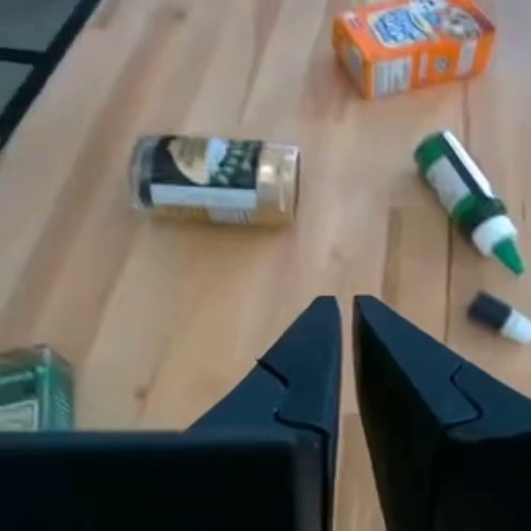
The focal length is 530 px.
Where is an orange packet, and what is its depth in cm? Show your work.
Location: (415, 41)
Opposite edges: (339, 58), (491, 24)
Apparent size = √((491 − 339)² + (58 − 24)²) = 156 px
Real size ≈ 13.2 cm
Distance = focal length × real size / apparent size = 530 × 13.2 / 156 = 44.8 cm
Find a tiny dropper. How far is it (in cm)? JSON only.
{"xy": [505, 319], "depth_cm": 32.9}
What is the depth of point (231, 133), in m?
0.441
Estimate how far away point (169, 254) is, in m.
0.375
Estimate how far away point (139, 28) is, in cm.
52.2
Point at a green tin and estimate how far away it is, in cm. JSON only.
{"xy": [20, 388], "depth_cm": 27.9}
